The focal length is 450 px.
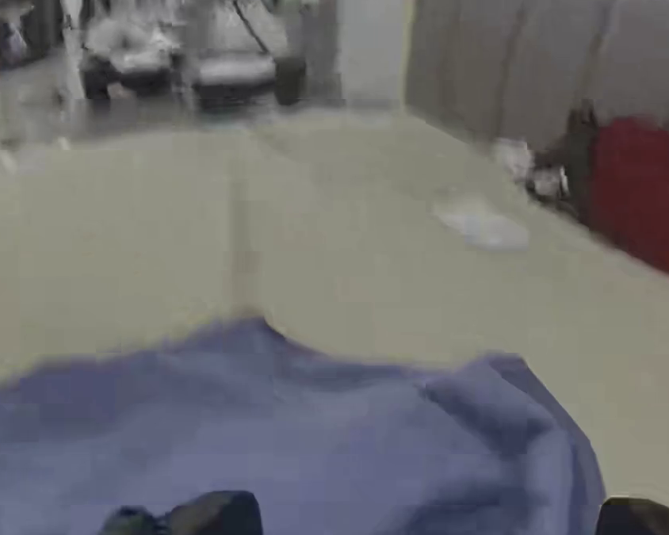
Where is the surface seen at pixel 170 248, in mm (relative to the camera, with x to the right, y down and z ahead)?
(-169, -21, 450)

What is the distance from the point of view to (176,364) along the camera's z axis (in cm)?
29.8

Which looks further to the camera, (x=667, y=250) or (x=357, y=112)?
(x=357, y=112)

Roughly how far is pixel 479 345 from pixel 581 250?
0.252 metres

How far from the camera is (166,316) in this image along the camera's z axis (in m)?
0.359

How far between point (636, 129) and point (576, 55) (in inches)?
8.15

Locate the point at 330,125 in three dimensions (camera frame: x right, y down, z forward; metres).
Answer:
(-0.015, -0.275, 0.856)

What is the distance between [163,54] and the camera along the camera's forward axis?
3202mm

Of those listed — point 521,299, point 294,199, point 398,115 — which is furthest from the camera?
point 398,115

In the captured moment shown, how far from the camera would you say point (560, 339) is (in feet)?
1.149

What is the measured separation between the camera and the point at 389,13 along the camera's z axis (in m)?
2.764

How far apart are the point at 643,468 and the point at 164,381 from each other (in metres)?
0.331

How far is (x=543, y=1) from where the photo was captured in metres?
0.628

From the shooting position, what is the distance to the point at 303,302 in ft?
1.251

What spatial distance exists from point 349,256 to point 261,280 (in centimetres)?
9.2

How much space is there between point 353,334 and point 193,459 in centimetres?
15.9

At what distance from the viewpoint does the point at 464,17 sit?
2.593 feet

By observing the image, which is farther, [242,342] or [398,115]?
[398,115]

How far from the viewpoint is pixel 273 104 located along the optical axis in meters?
2.739

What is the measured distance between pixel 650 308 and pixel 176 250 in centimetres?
50.0

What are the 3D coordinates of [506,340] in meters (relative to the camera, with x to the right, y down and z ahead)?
(0.140, 0.060, 0.348)

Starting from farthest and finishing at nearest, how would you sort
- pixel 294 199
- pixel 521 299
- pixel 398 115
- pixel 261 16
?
pixel 261 16 → pixel 398 115 → pixel 294 199 → pixel 521 299

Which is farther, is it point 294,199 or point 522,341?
point 294,199
